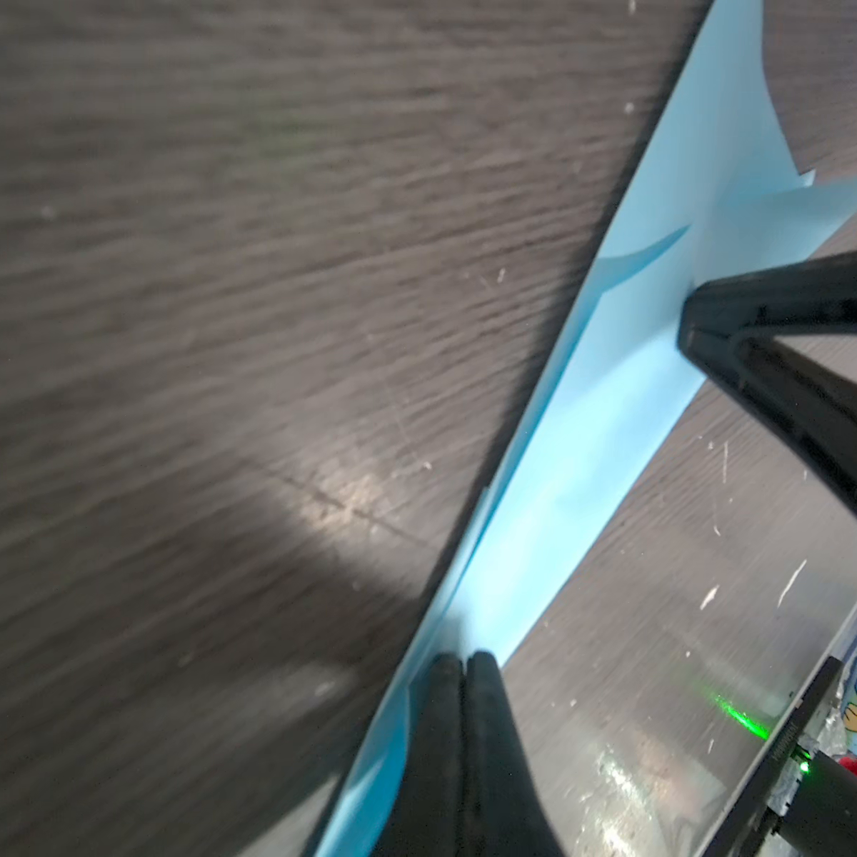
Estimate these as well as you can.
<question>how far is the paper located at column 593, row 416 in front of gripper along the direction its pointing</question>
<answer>Something like 3.0 cm.</answer>
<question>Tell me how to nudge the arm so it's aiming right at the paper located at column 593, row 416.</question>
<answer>Move the gripper 3.1 cm right and 4.0 cm up.</answer>
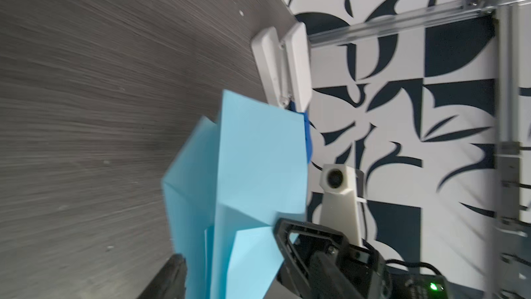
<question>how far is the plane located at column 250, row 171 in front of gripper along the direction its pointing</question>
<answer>Something like 8.3 cm.</answer>
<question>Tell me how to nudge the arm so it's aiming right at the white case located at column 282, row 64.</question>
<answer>Move the gripper 7.1 cm right and 2.4 cm up.</answer>
